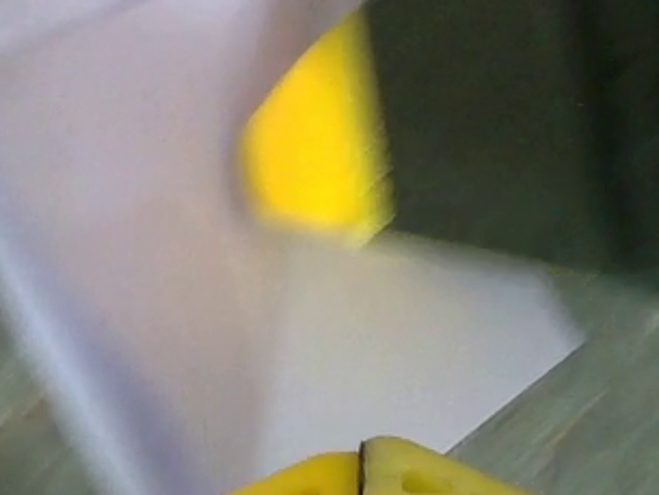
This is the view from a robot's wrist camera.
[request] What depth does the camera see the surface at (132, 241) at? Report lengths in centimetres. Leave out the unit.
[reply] 15.2
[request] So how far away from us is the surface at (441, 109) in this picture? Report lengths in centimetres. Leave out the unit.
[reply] 12.4
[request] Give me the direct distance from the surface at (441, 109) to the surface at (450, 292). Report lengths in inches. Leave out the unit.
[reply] 2.3
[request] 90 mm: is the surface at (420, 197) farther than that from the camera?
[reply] yes
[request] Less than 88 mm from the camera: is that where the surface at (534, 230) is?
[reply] no
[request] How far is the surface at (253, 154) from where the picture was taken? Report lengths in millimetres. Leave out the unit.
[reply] 151
